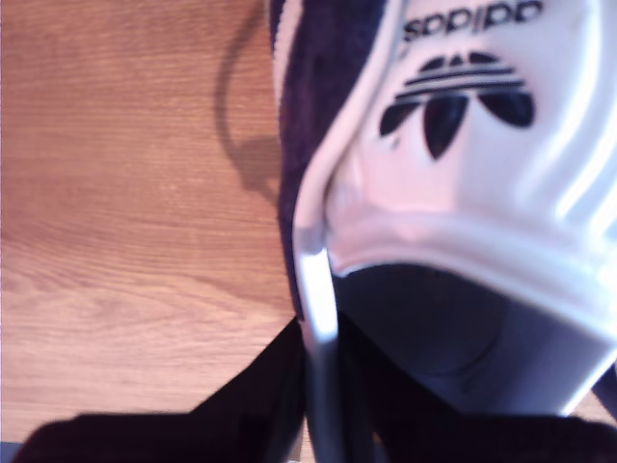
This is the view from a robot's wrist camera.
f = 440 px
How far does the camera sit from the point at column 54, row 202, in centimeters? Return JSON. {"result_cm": 17.2}
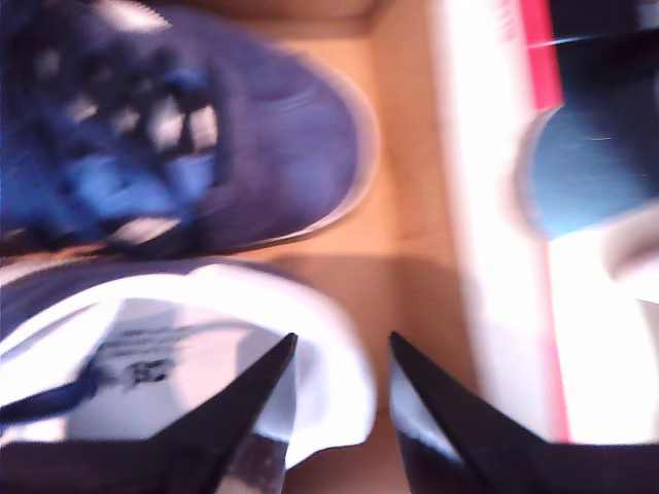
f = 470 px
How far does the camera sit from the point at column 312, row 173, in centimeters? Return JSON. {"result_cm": 18.5}
